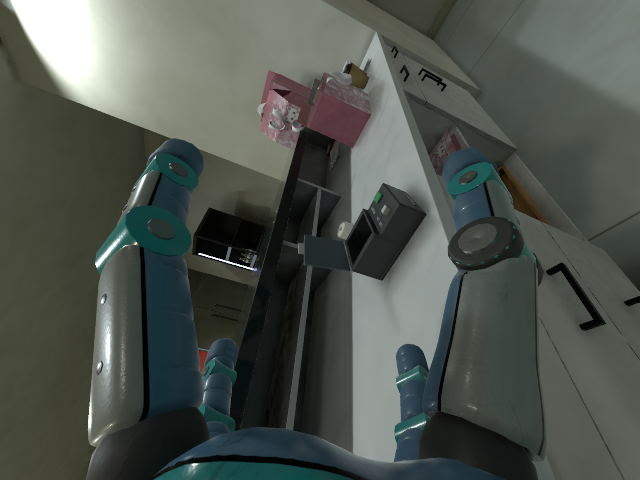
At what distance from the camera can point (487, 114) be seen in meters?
1.471

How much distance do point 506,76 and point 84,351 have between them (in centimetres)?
620.0

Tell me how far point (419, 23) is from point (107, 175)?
12.997 ft

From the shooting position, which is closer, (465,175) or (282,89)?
(465,175)

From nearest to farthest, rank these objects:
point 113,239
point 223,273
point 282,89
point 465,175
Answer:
point 113,239 < point 465,175 < point 282,89 < point 223,273

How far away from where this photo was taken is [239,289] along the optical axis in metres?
4.606

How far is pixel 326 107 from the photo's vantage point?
1068 millimetres

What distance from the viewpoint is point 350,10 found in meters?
1.670

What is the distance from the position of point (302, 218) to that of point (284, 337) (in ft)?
1.870

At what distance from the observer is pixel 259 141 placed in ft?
6.925

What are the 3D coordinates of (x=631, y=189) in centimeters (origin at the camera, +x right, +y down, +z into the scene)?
(101.5, -16.4, 86.3)

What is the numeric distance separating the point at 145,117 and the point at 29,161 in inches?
44.51

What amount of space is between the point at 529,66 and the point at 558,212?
100.8cm

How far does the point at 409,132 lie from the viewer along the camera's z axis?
2.233 feet

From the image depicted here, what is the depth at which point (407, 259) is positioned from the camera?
1.665 ft

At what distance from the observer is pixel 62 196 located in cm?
269.3

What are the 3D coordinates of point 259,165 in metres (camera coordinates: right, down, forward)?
(-0.519, -0.639, 2.272)

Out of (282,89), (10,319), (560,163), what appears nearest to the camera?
(560,163)

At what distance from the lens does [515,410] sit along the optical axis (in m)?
0.038

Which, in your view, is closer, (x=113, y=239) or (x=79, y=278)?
(x=113, y=239)

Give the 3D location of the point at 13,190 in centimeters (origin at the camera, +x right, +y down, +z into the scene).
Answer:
(-249.3, -40.3, 215.5)

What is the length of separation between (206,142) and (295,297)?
1844mm

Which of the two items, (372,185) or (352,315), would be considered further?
(372,185)
